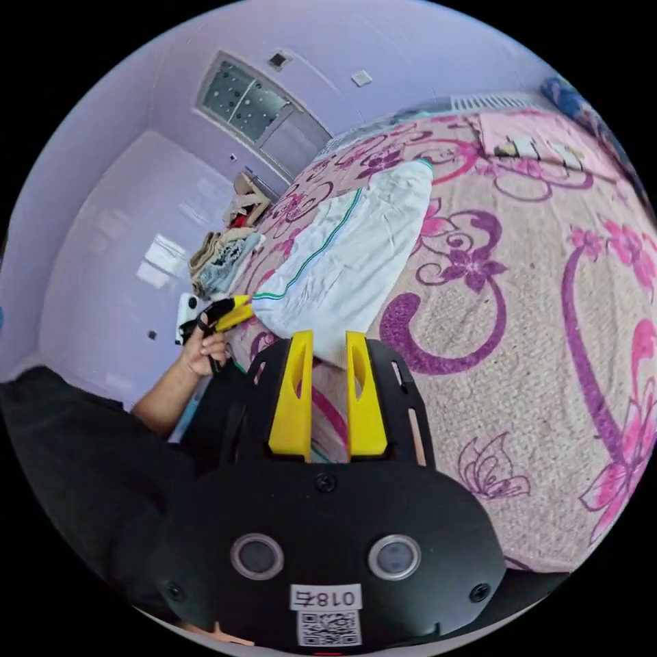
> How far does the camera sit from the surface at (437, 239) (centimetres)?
Around 21 centimetres.
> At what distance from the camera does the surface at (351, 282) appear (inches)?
Around 10 inches.
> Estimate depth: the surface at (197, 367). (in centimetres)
Around 35 centimetres.
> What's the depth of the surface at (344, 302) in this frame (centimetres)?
Around 25 centimetres.
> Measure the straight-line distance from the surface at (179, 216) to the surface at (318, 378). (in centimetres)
Around 288 centimetres.
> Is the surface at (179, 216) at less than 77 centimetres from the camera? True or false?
False.
